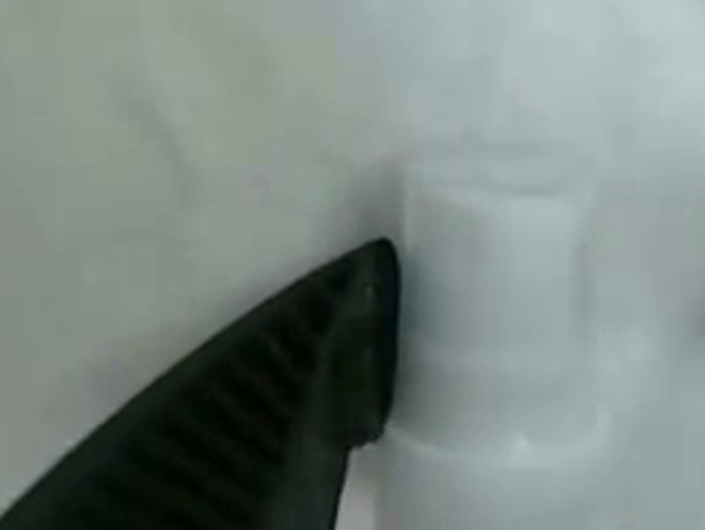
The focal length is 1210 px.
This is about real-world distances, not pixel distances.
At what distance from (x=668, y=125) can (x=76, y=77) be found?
69mm

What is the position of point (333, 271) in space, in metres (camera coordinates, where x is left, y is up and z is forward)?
(0.002, -0.001, 0.129)

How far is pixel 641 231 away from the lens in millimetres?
144

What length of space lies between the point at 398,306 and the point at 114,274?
3.5 centimetres

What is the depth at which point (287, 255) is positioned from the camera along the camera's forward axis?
0.14 metres

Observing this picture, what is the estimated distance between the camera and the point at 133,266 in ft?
0.48

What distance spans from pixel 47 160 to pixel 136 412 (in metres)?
0.05

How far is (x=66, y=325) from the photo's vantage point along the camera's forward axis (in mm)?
147

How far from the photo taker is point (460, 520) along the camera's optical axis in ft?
0.43

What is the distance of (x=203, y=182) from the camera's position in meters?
0.14

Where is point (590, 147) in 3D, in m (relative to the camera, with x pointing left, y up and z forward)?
(-0.028, 0.014, 0.142)

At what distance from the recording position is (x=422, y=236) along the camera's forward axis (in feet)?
0.43

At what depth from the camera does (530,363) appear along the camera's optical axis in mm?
130

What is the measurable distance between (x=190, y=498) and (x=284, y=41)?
0.06 metres

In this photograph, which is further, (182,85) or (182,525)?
(182,85)

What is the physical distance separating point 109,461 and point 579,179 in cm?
6.4

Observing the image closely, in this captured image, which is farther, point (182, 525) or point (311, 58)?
point (311, 58)

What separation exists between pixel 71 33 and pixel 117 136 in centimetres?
1.3

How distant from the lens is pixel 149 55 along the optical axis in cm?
14.1

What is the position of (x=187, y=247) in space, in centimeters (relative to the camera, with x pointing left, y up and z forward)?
(1.9, 0.2, 14.4)
